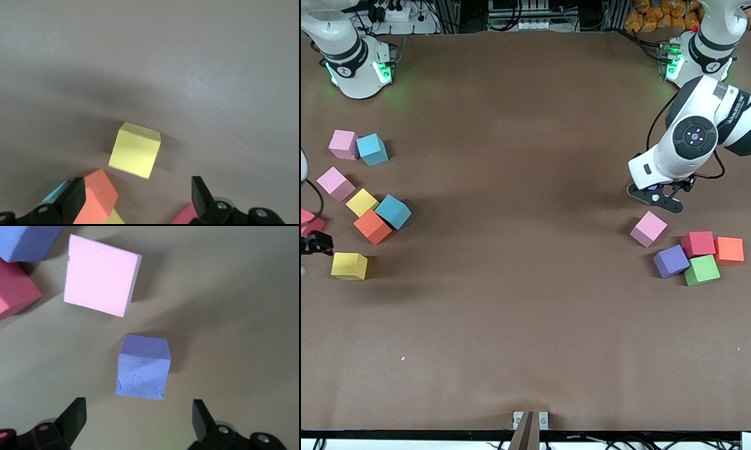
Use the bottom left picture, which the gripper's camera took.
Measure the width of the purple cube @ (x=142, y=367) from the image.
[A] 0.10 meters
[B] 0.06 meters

[B] 0.06 meters

